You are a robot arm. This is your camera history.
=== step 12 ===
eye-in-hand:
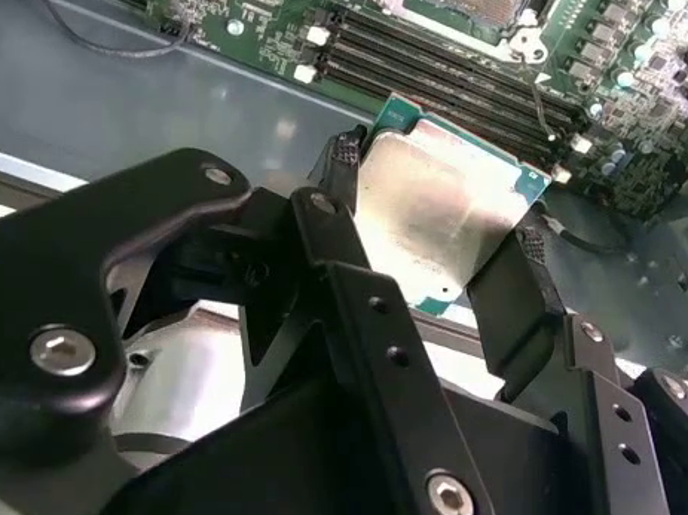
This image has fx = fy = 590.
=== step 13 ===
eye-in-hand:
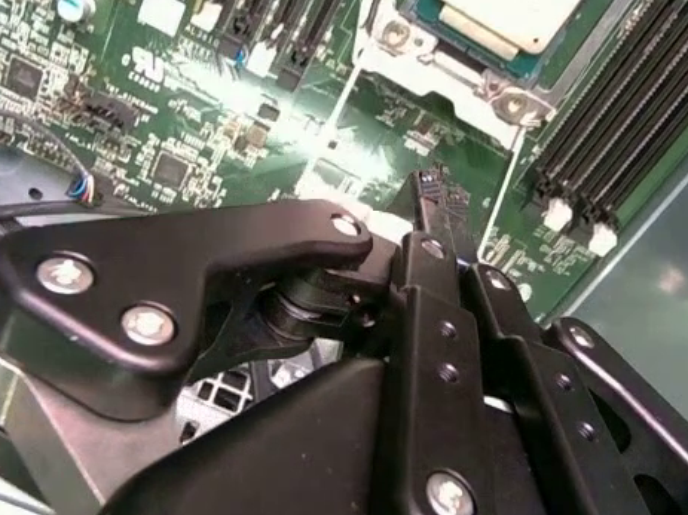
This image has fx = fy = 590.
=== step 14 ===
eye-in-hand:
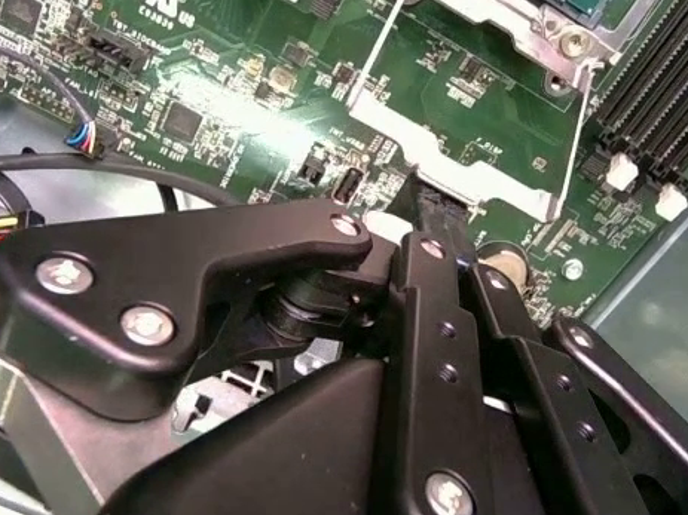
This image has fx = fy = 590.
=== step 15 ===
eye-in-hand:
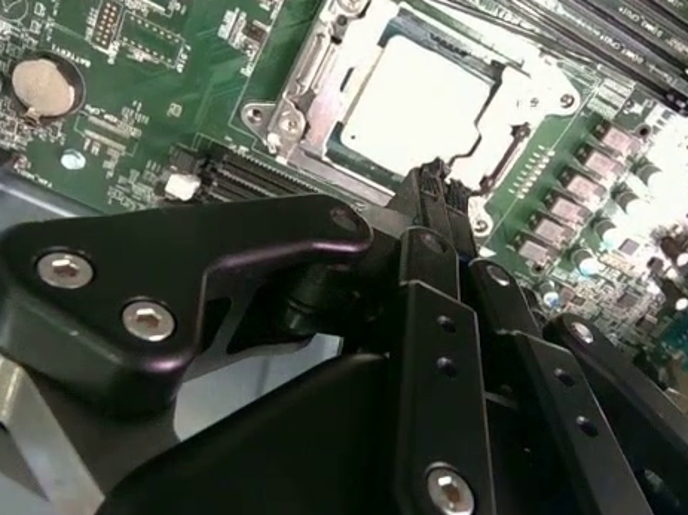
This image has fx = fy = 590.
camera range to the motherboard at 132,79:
8.0 inches
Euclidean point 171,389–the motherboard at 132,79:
6.3 inches
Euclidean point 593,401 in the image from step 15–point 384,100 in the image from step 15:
5.2 inches
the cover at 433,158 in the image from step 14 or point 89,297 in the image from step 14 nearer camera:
point 89,297 in the image from step 14
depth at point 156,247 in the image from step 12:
3.5 inches
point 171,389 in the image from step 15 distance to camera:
2.9 inches
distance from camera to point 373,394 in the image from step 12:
2.8 inches
